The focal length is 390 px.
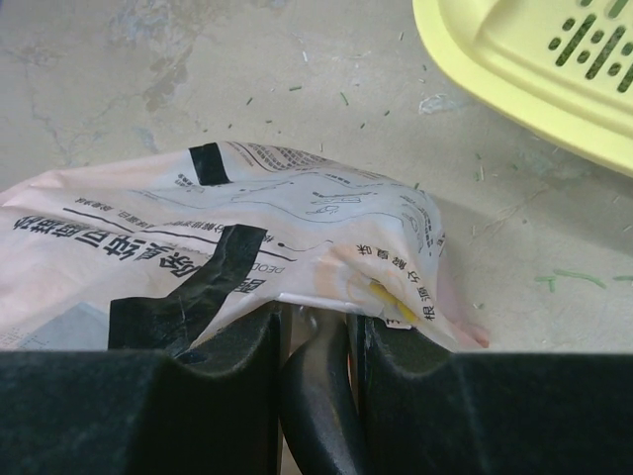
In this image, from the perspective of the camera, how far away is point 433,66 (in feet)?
0.91

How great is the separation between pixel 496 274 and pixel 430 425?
24.2 centimetres

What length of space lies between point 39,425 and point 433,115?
0.29m

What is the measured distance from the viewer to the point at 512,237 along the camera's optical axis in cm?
26.2

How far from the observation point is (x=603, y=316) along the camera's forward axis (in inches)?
9.57

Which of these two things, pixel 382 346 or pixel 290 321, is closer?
pixel 382 346

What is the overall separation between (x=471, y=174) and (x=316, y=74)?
0.482ft

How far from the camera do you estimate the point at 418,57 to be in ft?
0.93

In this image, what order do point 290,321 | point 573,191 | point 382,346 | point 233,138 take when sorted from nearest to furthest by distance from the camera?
point 382,346 < point 290,321 < point 573,191 < point 233,138

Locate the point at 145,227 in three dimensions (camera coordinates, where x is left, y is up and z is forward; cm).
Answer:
(7.5, 0.7, 16.3)

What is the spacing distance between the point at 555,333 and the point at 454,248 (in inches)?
3.34

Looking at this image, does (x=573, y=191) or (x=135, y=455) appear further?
(x=573, y=191)

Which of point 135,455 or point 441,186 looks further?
point 441,186

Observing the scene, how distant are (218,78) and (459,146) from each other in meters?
0.22

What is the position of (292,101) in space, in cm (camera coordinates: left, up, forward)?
(2.6, 11.7, 32.2)

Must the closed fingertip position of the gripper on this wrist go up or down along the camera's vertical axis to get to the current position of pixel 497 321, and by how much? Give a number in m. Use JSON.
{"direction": "down", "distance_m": 0.038}

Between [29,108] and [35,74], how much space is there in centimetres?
3.9

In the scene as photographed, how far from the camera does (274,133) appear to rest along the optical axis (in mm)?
328

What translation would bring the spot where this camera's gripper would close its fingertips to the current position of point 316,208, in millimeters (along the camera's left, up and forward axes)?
(2, 31, 20)

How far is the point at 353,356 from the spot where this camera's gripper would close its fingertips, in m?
0.04

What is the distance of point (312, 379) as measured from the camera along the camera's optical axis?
9.7 cm

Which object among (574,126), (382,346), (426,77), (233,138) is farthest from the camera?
(233,138)

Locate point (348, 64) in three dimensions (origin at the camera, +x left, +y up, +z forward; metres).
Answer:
(-0.020, 0.139, 0.303)

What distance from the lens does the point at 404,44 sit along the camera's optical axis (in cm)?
28.6

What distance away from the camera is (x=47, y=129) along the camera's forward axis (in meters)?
0.44

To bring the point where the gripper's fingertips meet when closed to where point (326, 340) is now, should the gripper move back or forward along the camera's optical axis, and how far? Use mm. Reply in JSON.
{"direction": "back", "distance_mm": 40}

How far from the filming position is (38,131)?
44.5cm
